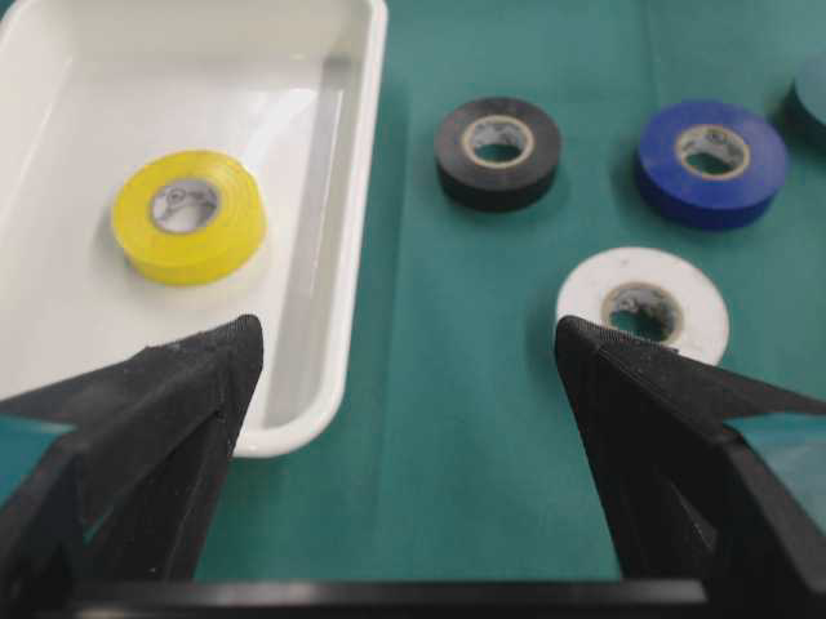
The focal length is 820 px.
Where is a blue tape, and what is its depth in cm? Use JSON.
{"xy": [687, 196], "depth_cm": 41.0}
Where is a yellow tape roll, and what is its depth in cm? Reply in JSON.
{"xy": [187, 216], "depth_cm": 43.3}
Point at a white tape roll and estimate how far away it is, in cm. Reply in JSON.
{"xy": [649, 289], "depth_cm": 38.3}
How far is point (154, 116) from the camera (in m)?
0.482
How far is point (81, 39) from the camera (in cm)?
50.4
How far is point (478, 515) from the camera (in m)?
0.348
